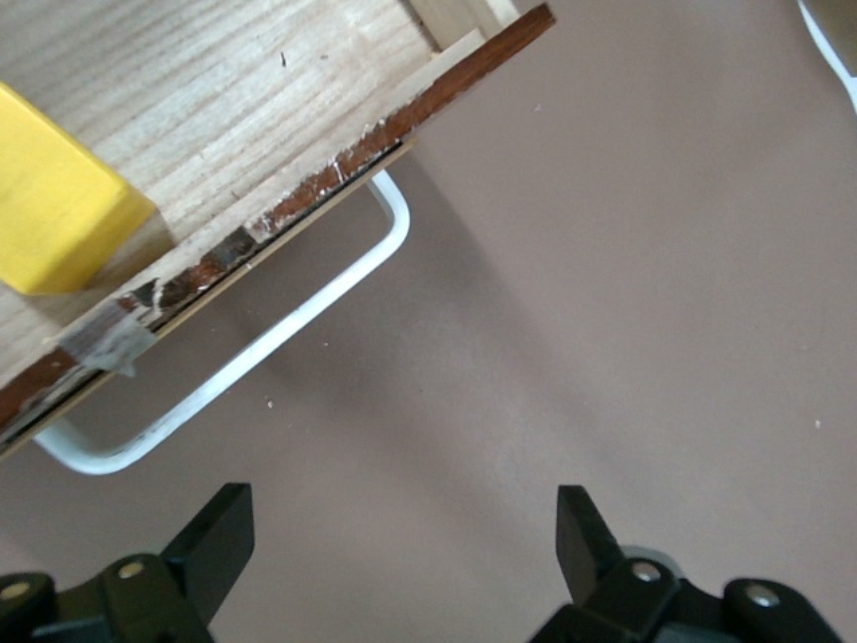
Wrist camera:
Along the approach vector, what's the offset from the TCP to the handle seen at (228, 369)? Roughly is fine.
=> 7 cm
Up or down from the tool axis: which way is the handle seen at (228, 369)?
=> Up
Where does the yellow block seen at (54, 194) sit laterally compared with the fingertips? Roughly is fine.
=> Left by 11 cm
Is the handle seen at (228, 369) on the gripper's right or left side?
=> Left
